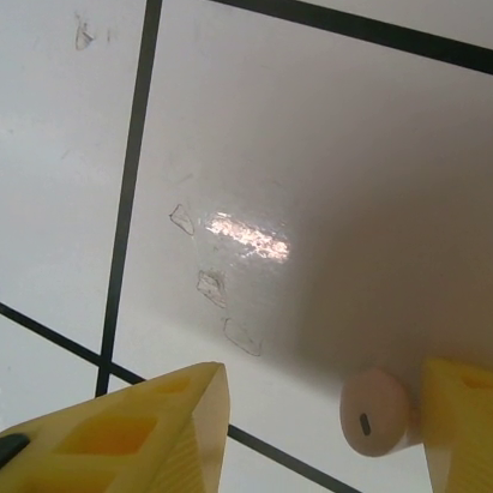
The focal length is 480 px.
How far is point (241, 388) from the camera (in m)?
0.116
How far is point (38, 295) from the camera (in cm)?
13.3
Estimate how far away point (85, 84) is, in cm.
11.1
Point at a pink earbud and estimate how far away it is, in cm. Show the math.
Pixel: (372, 413)
Edges: (341, 424), (410, 401)
Size in the image = √((410 - 341)² + (424 - 401)²) = 73 px
Real size ≈ 1.6 cm
Distance = focal length × real size / size in the image = 480 × 1.6 / 73 = 10.5 cm
